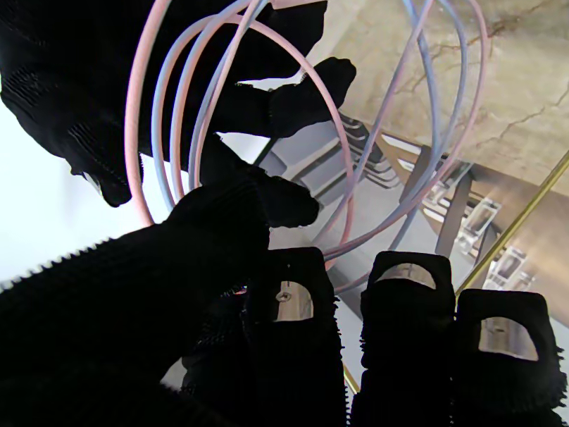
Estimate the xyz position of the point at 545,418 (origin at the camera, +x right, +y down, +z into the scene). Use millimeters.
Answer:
(50, 39, 68)

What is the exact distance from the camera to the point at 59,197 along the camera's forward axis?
62.32 inches

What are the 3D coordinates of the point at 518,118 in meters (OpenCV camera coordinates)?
(0.236, -0.095, 0.375)

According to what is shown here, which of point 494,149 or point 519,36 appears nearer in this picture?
point 519,36

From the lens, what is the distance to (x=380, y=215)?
728 millimetres

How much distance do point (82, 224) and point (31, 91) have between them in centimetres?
167.7

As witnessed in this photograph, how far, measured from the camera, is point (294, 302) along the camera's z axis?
0.10m

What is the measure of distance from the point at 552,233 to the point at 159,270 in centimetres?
54.4

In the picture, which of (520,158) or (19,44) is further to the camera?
(520,158)

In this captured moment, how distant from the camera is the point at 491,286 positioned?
0.50m

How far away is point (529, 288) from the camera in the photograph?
1.527 feet

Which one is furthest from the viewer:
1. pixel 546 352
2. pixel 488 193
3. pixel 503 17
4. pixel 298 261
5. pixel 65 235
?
pixel 65 235

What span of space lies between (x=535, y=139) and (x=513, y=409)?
0.40 m

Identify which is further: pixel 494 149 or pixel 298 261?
pixel 494 149

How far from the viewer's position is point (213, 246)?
0.08 metres

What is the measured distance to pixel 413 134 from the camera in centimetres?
65.6

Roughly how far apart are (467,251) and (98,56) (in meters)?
0.52

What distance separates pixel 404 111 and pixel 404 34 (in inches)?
8.59

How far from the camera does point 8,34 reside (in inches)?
6.53

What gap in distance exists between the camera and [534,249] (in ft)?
1.57

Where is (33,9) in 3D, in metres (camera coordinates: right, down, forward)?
(-0.099, -0.080, 0.165)

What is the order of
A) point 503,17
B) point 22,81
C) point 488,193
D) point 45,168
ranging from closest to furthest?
point 22,81, point 503,17, point 488,193, point 45,168

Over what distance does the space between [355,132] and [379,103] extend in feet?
0.87
